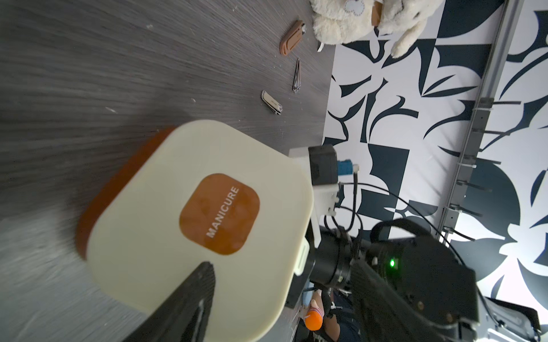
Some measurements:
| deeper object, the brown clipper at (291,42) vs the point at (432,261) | brown clipper at (291,42) |
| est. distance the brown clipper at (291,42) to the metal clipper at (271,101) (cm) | 10.2 |
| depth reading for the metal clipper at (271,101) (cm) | 28.3 |
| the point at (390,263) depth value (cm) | 15.3 |
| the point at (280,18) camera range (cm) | 27.6 |
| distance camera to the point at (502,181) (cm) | 54.2 |
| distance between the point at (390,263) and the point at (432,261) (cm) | 2.7 |
